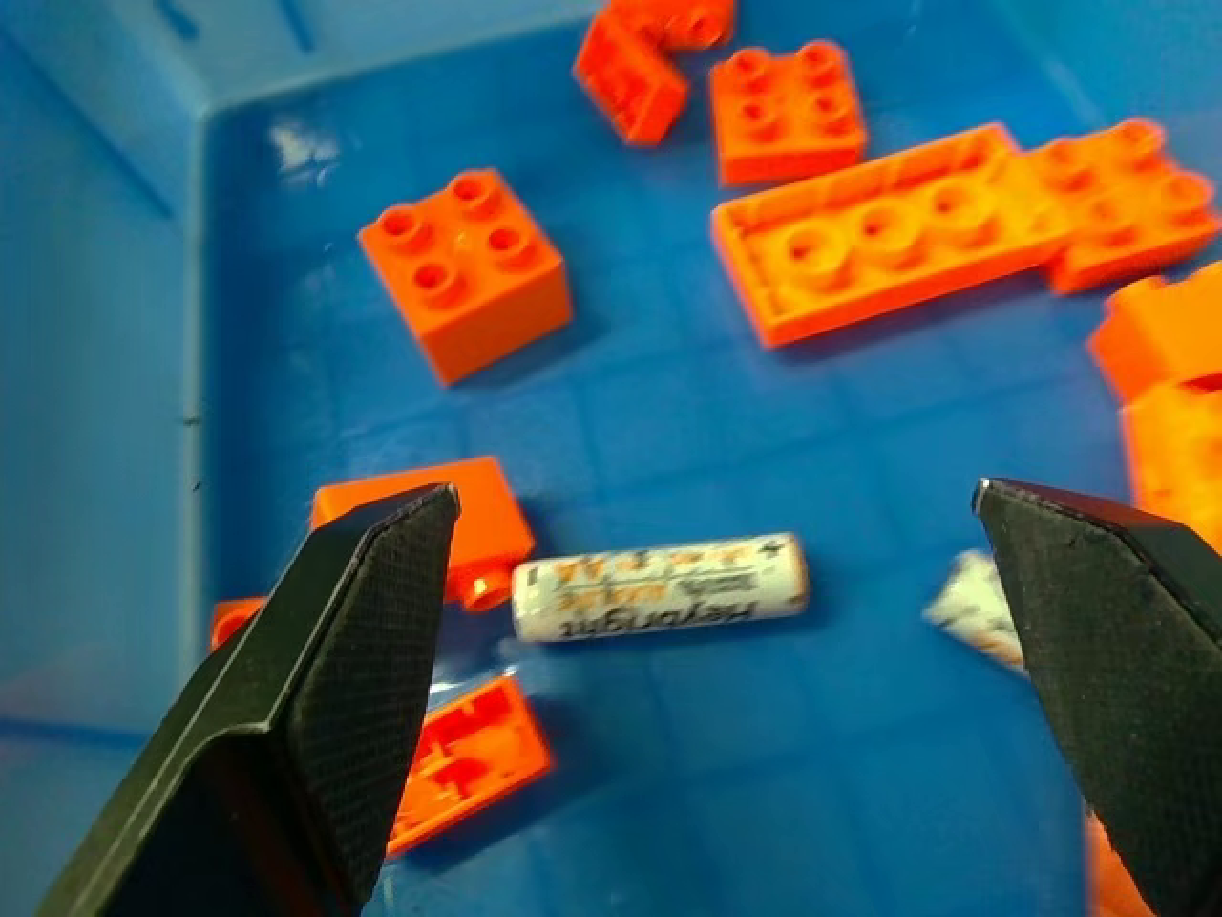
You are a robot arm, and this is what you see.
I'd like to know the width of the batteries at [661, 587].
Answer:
That'd be about 14 mm.
